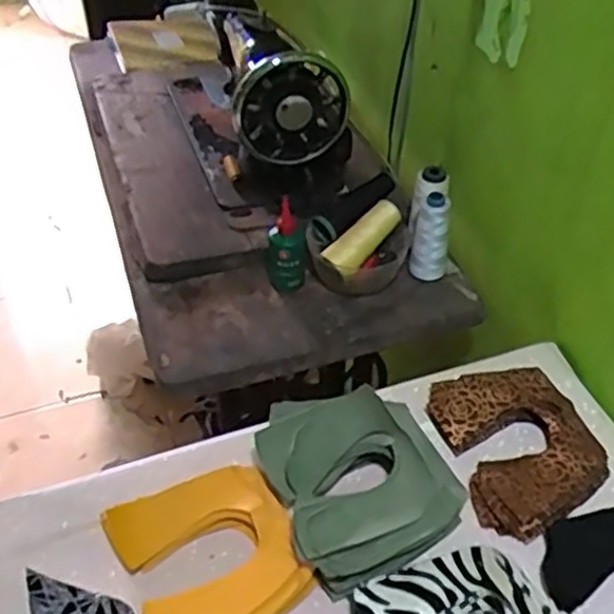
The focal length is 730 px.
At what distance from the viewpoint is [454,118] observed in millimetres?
933

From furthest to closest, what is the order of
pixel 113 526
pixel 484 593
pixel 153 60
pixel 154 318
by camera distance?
1. pixel 153 60
2. pixel 154 318
3. pixel 113 526
4. pixel 484 593

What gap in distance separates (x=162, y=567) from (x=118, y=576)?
35mm

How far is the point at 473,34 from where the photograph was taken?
851 millimetres

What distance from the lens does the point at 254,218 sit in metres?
0.947

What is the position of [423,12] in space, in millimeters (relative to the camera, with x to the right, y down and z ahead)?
(147, -370, 908)

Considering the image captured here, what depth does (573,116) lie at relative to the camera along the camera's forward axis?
0.711 metres

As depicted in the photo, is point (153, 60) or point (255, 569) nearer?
point (255, 569)

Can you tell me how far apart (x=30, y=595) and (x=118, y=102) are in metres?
0.767

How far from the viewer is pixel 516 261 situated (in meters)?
0.843

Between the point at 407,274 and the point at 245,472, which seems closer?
the point at 245,472

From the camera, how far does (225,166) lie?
40.04 inches

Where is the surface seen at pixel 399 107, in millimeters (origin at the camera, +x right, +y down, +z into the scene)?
(130, -279, 1013)

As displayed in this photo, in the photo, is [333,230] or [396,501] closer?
[396,501]

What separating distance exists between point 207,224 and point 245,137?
14.2 cm

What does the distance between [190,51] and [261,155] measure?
475 mm

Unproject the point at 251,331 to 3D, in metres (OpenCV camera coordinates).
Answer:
(-0.060, 0.028, 0.841)

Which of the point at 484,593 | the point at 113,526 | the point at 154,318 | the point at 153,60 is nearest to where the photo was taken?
the point at 484,593

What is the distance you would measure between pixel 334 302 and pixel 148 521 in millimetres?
337

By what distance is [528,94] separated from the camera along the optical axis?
0.776m

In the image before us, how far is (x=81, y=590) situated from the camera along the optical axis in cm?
61.5

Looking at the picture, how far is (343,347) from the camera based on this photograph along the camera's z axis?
821 mm

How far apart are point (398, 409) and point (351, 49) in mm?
652
